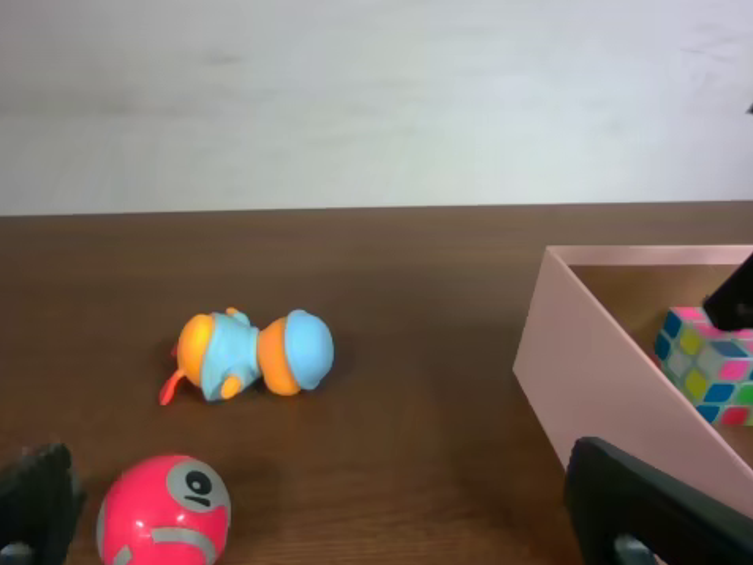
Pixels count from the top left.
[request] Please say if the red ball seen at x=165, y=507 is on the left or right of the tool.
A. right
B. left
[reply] B. left
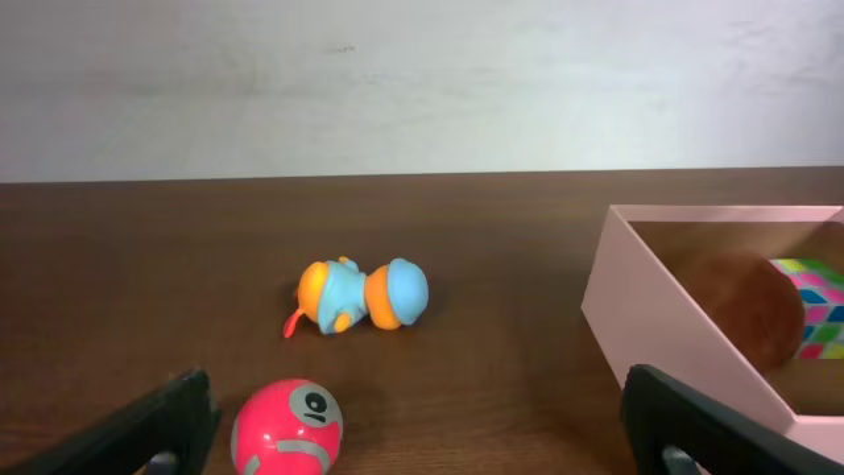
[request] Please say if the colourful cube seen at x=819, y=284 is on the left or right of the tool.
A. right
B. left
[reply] A. right
